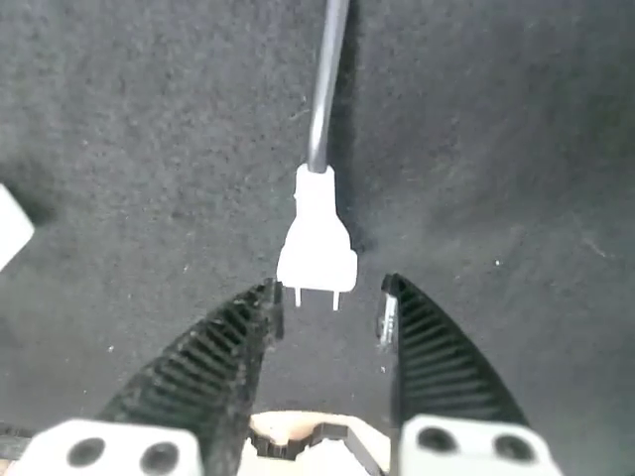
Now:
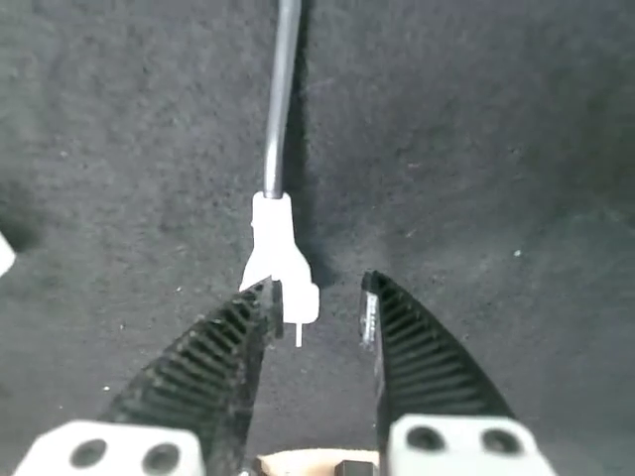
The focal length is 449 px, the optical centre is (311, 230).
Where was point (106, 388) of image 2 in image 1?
[113, 348]
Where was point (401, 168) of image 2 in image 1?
[401, 180]
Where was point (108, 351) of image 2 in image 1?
[116, 316]
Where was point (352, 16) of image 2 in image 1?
[368, 43]
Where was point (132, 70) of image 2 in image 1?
[156, 74]
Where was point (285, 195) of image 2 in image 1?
moved
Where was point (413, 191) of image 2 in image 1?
[409, 201]
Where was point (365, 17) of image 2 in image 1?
[380, 45]
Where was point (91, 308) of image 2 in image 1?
[103, 279]
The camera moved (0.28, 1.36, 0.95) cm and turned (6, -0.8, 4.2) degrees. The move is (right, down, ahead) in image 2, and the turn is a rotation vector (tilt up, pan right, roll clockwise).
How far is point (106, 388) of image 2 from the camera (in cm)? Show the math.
Match in image 1: (113, 348)
Lens distortion: small
With the camera's turn undone = (113, 348) rotated by (-6, 0.8, -4.2) degrees = (125, 414)
Shift in y = 414 - 388 = 26 px
Pixels from centre = 414 - 230 = 184 px
Depth = (focal length * move down - pixels from centre * move ahead) / shift = (449 * 1.36 - 184 * 0.95) / 26 = (610.64 - 174.8) / 26 = 435.84 / 26 = 16.8 cm
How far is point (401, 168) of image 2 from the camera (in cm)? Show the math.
Match in image 1: (401, 180)
Lens distortion: small
With the camera's turn undone = (401, 180) rotated by (-6, 0.8, -4.2) degrees = (405, 220)
Shift in y = 220 - 168 = 52 px
Pixels from centre = 220 - 230 = -10 px
Depth = (focal length * move down - pixels from centre * move ahead) / shift = (449 * 1.36 - (-10) * 0.95) / 52 = (610.64 - (-9.5)) / 52 = 620.14 / 52 = 11.9 cm
